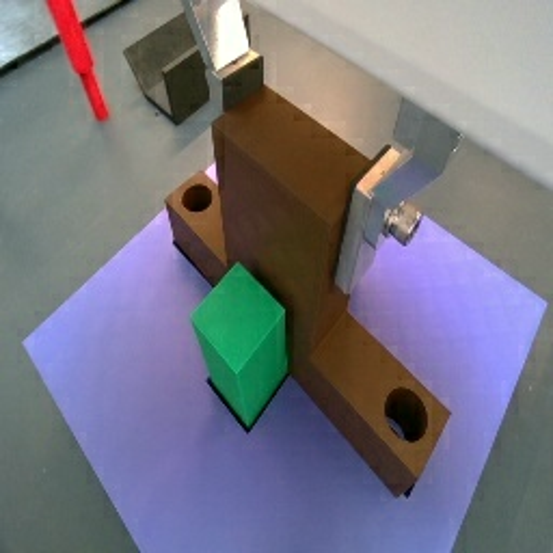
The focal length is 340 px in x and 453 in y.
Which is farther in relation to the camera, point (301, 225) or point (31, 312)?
point (31, 312)

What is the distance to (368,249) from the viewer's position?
0.134 metres

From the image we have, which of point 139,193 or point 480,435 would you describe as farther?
point 139,193

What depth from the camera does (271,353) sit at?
0.159 meters

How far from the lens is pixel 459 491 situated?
165 mm

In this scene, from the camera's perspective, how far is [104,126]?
1.247ft

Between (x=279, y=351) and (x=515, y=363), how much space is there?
0.450 ft

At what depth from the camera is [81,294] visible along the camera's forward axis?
21.9cm

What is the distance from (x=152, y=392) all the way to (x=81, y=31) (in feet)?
0.967

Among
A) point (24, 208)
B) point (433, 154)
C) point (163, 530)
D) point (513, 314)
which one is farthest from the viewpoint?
point (24, 208)

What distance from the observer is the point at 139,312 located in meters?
0.212

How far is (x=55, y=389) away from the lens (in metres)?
0.191

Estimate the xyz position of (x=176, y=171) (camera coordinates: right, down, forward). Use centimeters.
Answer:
(-9.6, -8.2, 34.5)

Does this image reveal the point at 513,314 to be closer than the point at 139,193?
Yes

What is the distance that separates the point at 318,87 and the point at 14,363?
36.7cm

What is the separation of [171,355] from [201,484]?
0.192 feet

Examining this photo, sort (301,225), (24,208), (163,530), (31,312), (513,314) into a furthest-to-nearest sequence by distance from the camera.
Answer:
(24,208) → (31,312) → (513,314) → (163,530) → (301,225)

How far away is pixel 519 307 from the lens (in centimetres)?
20.7

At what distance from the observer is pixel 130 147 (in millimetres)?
363

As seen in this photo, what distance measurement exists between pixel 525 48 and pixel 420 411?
0.151 metres

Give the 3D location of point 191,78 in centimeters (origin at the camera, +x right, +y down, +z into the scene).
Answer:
(-8.5, -16.2, 36.4)

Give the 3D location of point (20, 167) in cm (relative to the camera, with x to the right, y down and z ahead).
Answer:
(-26.4, -8.8, 35.4)

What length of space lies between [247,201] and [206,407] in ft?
0.292
